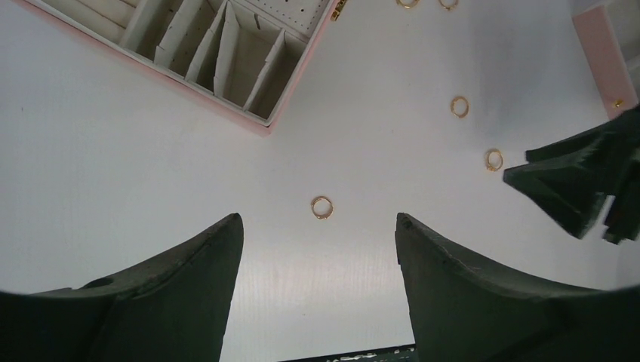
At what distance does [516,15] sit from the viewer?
343mm

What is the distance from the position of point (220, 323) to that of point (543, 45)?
42.0 centimetres

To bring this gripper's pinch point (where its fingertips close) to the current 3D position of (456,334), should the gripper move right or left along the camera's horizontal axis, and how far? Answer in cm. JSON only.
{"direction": "right", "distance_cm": 3.6}

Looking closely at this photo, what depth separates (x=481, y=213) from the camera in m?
0.36

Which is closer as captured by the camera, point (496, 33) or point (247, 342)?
point (247, 342)

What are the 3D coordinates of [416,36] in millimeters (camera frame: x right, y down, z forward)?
(94, -144, 319)

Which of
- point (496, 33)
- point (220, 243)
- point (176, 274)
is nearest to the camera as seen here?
point (176, 274)

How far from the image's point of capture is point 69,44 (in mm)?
253

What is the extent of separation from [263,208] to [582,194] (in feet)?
0.83

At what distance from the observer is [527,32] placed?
34.8cm

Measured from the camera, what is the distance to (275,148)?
0.30 meters

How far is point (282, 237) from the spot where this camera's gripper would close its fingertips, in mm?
166

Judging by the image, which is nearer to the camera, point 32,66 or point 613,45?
point 32,66

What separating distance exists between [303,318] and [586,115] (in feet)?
1.30

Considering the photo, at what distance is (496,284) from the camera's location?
0.224 ft

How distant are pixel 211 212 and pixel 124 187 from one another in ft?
0.24

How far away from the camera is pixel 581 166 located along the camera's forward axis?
0.22 meters

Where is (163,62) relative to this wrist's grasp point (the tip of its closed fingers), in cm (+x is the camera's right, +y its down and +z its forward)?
(-10.0, -9.4, 5.7)

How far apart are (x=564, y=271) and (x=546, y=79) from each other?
0.23 meters

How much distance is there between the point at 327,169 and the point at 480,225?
18.7cm

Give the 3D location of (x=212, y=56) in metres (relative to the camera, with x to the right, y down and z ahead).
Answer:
(-0.074, -0.085, 0.220)

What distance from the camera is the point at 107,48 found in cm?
20.0

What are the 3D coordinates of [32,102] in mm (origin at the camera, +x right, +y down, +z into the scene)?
(-226, -63, 252)

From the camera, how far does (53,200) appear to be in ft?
0.86

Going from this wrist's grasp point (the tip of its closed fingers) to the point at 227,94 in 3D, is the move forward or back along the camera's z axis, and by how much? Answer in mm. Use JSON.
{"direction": "forward", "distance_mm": 88}

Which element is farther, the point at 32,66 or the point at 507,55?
the point at 507,55

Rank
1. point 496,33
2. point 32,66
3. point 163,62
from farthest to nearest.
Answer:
point 496,33, point 32,66, point 163,62
